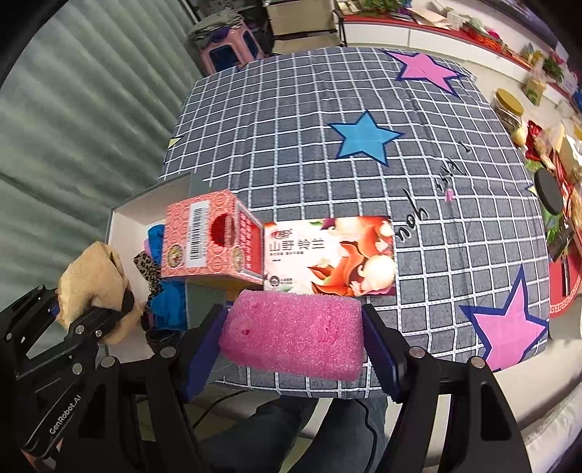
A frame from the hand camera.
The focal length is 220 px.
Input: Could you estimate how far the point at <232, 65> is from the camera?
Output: The depth is 1095 mm.
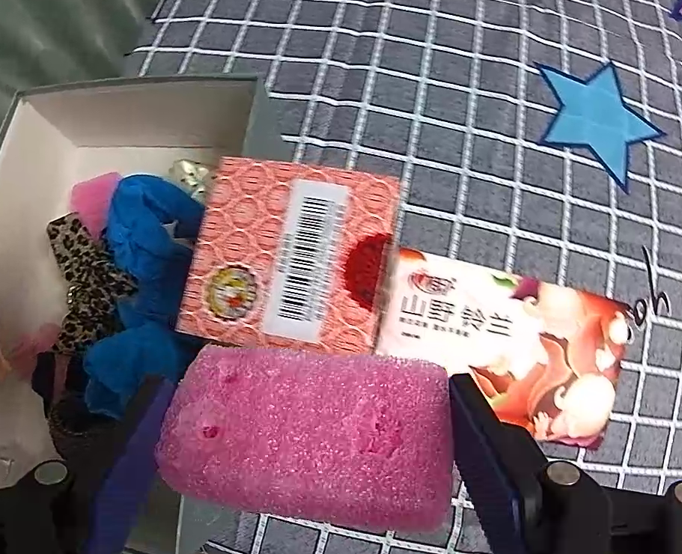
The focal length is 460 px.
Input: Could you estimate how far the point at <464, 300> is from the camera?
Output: The depth is 252 mm.
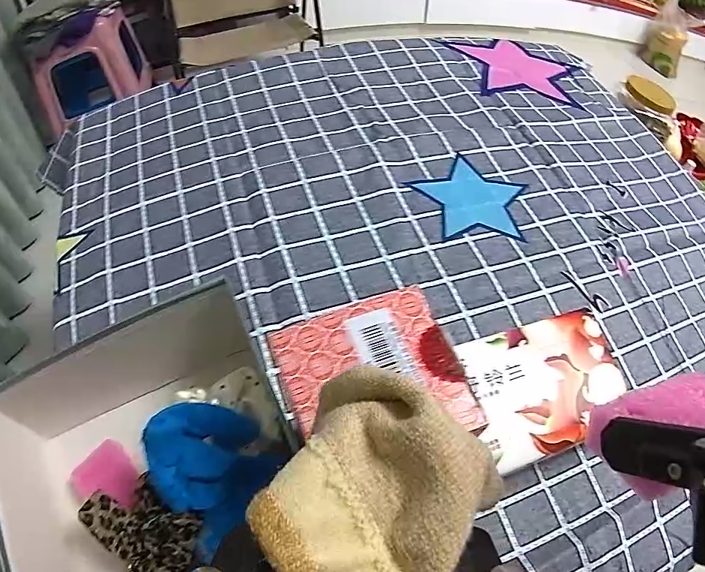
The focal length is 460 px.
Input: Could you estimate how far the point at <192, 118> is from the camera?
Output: The depth is 542 mm.
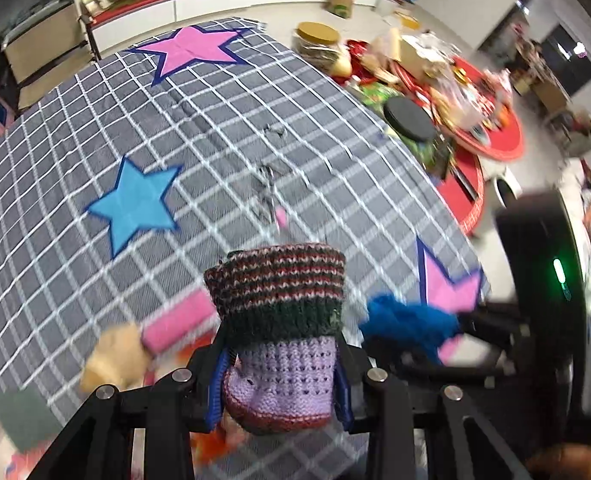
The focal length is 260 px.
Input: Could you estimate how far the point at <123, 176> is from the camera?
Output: The depth is 268 mm.
